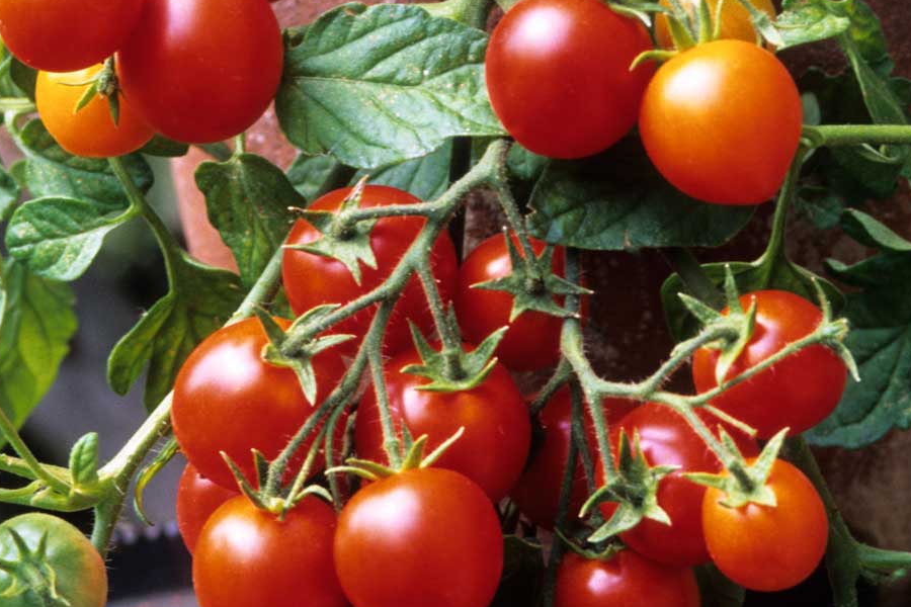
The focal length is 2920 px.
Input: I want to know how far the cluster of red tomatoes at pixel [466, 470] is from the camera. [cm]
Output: 50.5
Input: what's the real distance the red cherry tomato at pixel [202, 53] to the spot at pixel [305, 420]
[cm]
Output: 6.6
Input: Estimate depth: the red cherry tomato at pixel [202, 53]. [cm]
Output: 50.3
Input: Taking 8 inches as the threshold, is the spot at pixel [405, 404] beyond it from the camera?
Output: Yes.
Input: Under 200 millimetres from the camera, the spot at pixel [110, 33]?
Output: No.
